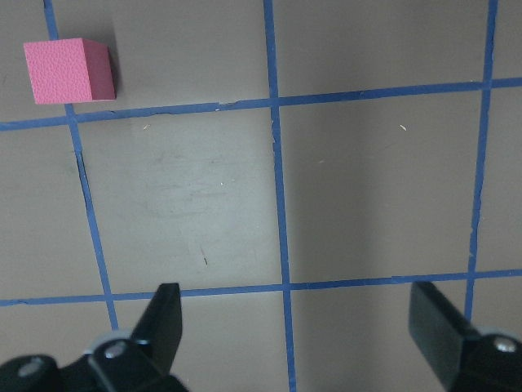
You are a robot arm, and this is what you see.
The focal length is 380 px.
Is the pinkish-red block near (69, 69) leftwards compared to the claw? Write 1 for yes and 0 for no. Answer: 1
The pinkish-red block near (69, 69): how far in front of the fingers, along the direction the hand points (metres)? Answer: 0.234
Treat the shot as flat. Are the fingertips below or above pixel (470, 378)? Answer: above
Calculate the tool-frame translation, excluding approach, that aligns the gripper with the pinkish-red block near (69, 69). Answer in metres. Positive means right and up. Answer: -0.209, 0.113
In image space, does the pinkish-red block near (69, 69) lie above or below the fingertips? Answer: above
